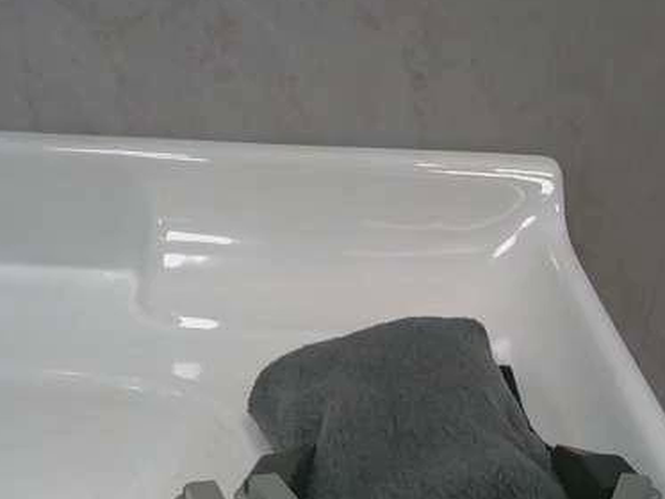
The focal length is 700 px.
closest between the towel @ (405, 417) and the washbasin @ (59, 195) ... the towel
real distance the towel @ (405, 417) to the washbasin @ (59, 195) ... 25.0 centimetres
depth to point (649, 362) ... 42.6 centimetres
depth of point (77, 392) ... 30.8 centimetres
point (441, 382) distance to camera ... 21.3 centimetres
distant one of point (585, 357), point (541, 75) ... point (541, 75)
